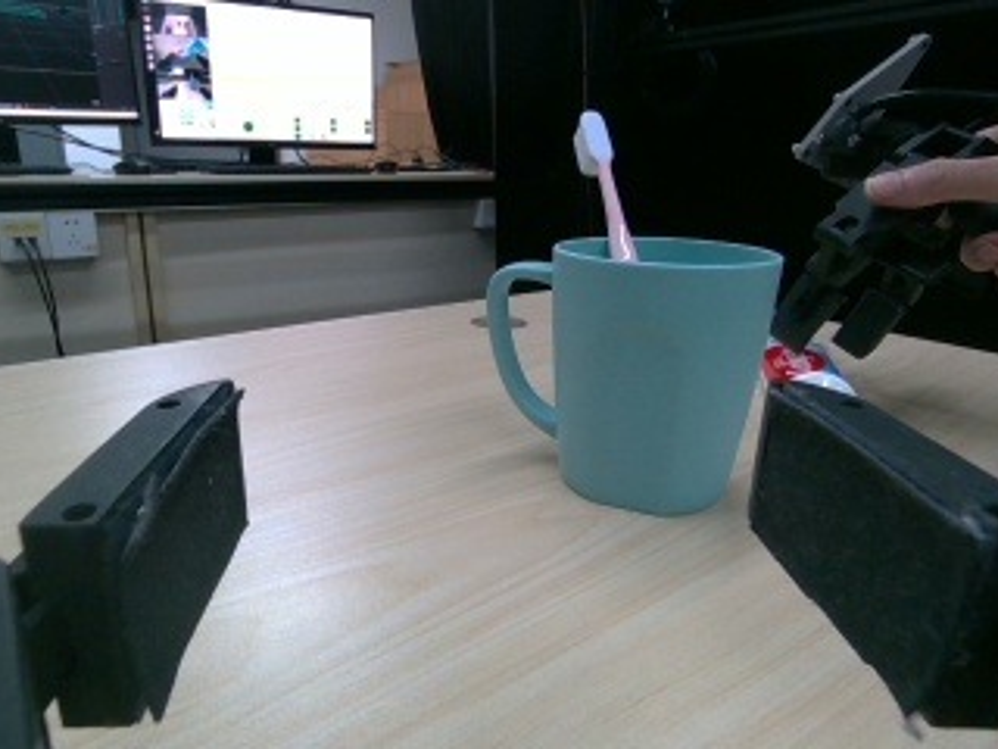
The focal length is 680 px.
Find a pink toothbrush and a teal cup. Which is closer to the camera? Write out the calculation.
Pink toothbrush: pixel (603, 176), depth ≈ 31.7 cm
Teal cup: pixel (656, 376), depth ≈ 24.6 cm
Compare the depths: 24.6 < 31.7
Closer: teal cup
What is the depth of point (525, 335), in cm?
53.8
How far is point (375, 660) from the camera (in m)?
0.191
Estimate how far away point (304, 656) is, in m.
0.192
